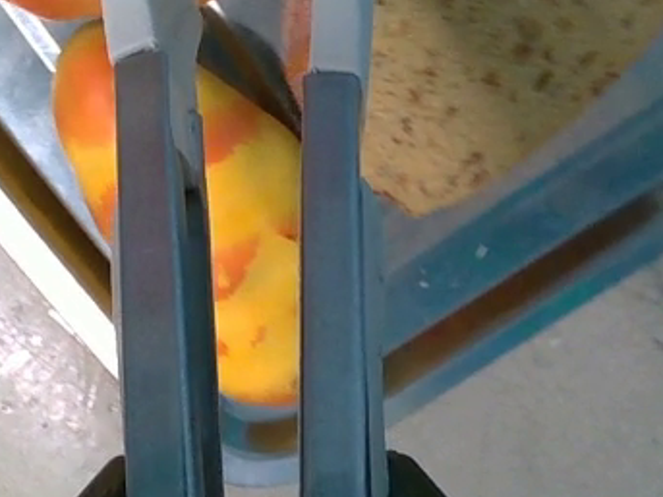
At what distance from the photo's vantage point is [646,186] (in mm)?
263

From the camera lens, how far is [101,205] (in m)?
0.196

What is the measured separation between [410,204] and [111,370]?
0.109 metres

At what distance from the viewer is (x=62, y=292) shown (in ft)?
0.736

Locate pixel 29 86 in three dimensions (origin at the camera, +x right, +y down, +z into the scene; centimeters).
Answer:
(-8.6, -4.6, 20.7)

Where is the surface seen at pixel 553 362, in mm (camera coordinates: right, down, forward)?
(79, 41, 282)

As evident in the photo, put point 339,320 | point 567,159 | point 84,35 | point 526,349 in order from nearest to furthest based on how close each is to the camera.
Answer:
point 339,320 → point 84,35 → point 567,159 → point 526,349

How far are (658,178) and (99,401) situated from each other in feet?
0.656

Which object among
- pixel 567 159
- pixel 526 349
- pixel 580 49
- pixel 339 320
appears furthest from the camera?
pixel 526 349

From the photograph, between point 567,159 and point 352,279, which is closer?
point 352,279

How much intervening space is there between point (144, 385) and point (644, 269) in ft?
0.779

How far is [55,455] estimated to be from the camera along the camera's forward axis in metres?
0.250

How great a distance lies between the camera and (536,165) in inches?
9.91

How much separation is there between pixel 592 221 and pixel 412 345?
73mm

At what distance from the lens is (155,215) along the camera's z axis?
0.081 meters

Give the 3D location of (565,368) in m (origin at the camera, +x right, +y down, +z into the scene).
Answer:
(0.084, 0.043, 0.284)

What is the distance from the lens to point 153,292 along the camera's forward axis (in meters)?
0.079

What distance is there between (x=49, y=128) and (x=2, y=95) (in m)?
0.016

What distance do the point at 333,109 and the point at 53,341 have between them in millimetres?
180

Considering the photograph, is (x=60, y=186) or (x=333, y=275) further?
(x=60, y=186)

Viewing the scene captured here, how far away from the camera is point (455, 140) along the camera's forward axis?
8.50 inches

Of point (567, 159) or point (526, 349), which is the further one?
point (526, 349)

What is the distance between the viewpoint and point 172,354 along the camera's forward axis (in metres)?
0.077
